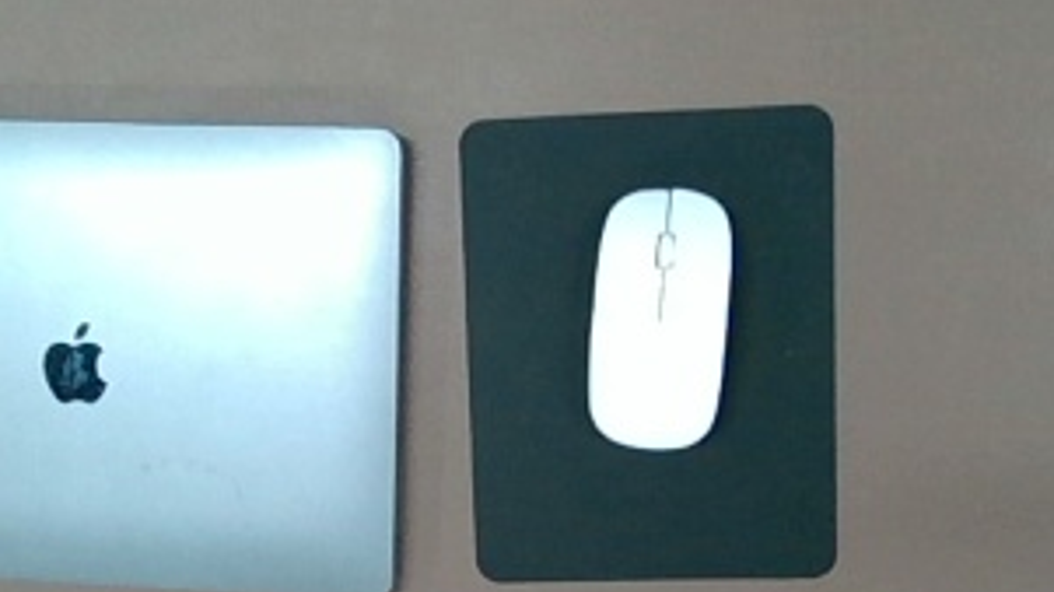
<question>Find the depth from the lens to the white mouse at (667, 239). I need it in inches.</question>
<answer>It's about 23.1 in away.</answer>
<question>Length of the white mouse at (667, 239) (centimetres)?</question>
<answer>I'd guess 11.3 cm.</answer>
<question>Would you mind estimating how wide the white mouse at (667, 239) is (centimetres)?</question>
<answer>5.9 cm wide.</answer>
